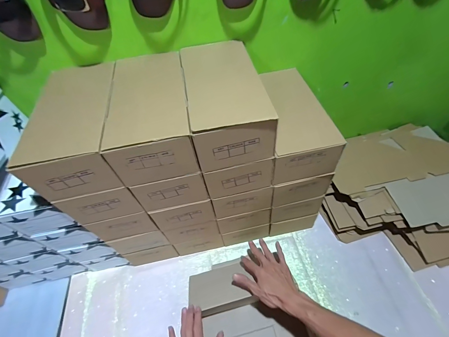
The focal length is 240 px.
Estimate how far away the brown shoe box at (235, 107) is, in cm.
48.4
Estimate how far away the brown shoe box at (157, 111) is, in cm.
47.9
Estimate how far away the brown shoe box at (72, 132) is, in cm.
47.3
